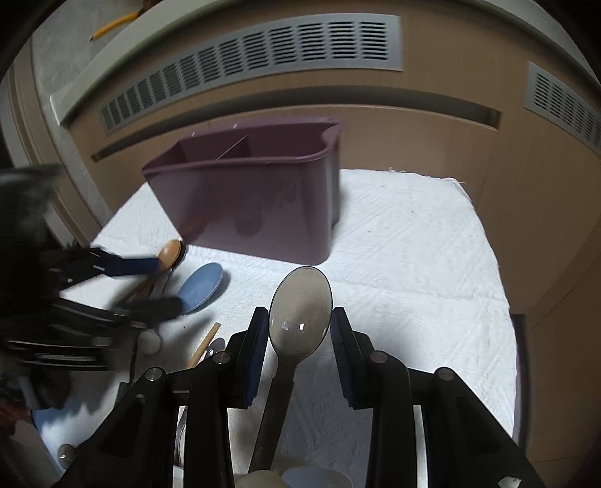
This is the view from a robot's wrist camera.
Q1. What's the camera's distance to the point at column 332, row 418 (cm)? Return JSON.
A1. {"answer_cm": 12}

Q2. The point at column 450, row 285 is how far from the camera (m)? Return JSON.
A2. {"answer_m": 0.17}

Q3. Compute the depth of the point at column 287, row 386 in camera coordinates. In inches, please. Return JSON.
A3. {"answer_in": 4}

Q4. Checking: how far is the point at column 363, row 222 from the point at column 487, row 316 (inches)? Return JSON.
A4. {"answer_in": 6}

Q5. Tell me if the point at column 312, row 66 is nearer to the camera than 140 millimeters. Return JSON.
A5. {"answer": false}

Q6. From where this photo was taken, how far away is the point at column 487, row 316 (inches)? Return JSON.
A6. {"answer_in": 6}

